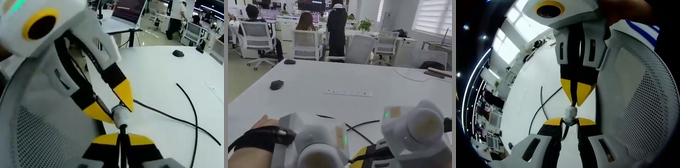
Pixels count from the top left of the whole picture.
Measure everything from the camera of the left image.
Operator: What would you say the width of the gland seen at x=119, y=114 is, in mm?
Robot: 22 mm
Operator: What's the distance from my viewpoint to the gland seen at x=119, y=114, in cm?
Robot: The gland seen at x=119, y=114 sits about 12.4 cm away.
